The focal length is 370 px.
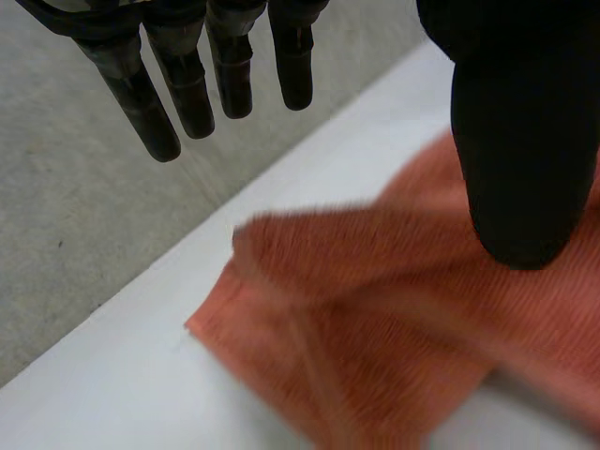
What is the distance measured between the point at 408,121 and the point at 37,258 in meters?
0.50

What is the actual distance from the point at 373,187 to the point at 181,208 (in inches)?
13.36

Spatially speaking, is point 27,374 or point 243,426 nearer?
point 243,426

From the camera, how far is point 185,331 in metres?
0.31

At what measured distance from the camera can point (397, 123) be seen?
455 millimetres

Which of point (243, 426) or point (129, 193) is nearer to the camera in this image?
point (243, 426)

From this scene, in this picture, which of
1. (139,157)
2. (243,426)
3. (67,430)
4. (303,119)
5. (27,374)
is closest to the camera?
(243,426)

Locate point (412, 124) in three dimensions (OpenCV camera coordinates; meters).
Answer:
(0.129, -0.120, 0.421)

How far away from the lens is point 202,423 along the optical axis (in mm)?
208

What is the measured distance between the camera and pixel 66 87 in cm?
47.5

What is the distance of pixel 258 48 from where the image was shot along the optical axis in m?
0.62

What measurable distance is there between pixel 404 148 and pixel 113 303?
0.42 metres

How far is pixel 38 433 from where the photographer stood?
302 mm

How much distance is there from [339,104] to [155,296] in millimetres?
498

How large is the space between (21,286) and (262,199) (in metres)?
0.33

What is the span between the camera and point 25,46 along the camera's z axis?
0.45 meters

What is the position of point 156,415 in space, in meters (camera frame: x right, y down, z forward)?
(-0.094, 0.122, 0.236)

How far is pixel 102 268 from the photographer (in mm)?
515

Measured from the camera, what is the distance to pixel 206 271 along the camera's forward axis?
398 mm

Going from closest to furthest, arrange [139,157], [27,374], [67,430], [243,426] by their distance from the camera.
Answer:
[243,426] < [67,430] < [27,374] < [139,157]

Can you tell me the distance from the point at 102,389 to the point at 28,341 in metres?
0.26

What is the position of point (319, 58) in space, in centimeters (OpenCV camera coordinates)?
(3.4, -31.6, 68.2)
